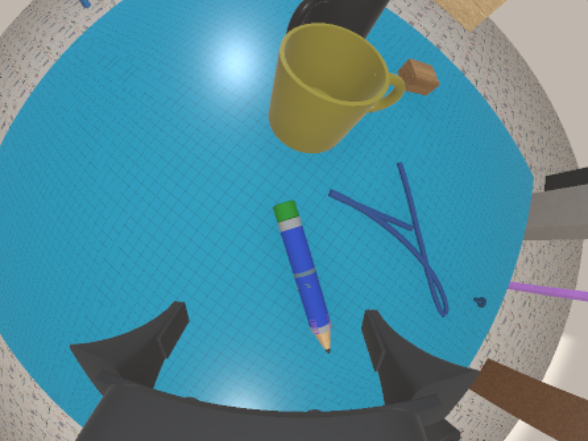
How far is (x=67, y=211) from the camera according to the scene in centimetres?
16.3

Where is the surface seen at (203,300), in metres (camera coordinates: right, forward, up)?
(-0.077, 0.185, -0.069)

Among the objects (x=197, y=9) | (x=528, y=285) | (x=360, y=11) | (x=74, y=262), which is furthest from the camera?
(x=528, y=285)

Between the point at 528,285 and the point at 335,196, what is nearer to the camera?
the point at 335,196

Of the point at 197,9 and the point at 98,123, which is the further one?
the point at 197,9

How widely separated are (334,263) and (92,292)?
0.781 ft

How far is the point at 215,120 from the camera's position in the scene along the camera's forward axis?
0.648ft

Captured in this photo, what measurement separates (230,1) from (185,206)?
279 mm

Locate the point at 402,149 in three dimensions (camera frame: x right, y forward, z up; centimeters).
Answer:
(11.8, 23.1, 7.7)

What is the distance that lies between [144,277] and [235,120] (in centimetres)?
16.5

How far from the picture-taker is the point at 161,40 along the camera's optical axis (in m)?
0.19

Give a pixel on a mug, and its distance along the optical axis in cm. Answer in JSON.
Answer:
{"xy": [331, 74], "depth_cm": 18.6}

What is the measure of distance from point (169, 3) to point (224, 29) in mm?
119

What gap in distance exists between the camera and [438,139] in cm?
24.4

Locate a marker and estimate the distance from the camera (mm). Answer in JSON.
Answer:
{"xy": [303, 271], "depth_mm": 183}

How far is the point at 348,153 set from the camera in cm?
21.8

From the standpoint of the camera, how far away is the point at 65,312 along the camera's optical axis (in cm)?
15.3

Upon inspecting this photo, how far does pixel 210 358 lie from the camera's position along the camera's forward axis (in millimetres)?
181

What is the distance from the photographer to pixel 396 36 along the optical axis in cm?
25.1

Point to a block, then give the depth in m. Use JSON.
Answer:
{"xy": [418, 77], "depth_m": 0.209}
